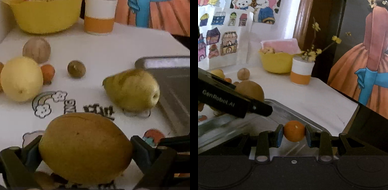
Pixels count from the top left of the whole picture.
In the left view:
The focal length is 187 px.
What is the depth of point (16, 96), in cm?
20.5
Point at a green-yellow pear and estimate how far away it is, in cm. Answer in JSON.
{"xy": [133, 89], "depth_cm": 20.1}
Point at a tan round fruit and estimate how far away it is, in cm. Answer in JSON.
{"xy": [36, 51], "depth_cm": 29.7}
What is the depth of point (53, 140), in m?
0.12
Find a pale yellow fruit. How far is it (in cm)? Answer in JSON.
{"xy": [21, 79], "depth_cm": 20.2}
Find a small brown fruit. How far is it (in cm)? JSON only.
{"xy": [76, 69], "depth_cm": 27.2}
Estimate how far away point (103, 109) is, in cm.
22.9
